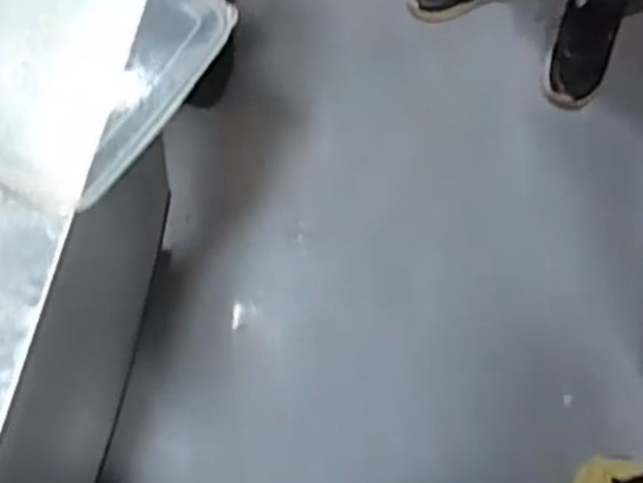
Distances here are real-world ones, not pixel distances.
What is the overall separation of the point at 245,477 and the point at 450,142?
2.071 ft

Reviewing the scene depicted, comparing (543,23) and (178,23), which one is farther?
(543,23)

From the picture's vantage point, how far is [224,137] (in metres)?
1.523

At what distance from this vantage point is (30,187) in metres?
0.644

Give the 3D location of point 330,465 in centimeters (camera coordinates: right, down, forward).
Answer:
(1.2, 33.2, 140.1)

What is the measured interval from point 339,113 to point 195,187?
282mm

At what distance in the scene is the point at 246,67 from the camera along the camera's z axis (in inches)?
61.84

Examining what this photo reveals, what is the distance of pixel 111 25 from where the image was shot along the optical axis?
686mm

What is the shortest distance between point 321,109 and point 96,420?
2.207 ft

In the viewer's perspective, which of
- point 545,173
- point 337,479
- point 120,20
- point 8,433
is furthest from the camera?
point 545,173

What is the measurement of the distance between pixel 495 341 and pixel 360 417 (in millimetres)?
241

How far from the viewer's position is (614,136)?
1551mm

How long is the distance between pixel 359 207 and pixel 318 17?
14.44 inches

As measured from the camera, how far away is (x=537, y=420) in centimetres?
142.2

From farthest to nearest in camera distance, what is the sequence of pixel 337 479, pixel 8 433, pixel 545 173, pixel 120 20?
pixel 545 173 > pixel 337 479 > pixel 120 20 > pixel 8 433

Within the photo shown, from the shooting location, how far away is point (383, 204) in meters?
1.513

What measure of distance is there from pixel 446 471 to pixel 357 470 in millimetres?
132

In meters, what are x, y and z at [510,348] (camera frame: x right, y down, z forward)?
(0.292, 0.163, 1.460)

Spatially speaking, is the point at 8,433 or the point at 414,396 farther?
the point at 414,396

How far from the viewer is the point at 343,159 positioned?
1.529 m

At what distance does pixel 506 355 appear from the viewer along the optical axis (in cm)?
145.7

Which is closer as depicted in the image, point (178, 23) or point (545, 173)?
point (178, 23)

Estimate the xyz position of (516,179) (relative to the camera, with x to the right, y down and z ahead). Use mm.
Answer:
(318, -103, 1527)
